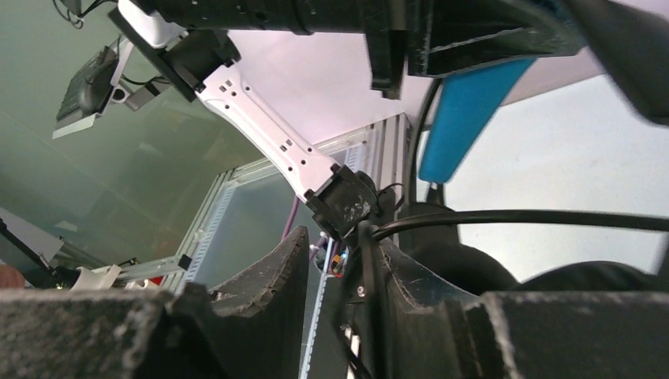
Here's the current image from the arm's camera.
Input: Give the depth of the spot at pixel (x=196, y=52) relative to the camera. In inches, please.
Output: About 16.1 in from the camera.
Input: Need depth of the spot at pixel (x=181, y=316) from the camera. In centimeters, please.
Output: Depth: 3.5 cm.
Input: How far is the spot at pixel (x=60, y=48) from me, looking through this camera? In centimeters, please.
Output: Roughly 100.9 cm.
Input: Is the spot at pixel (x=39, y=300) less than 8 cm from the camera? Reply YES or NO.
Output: YES
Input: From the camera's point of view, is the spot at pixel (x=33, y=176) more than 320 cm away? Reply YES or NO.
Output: NO
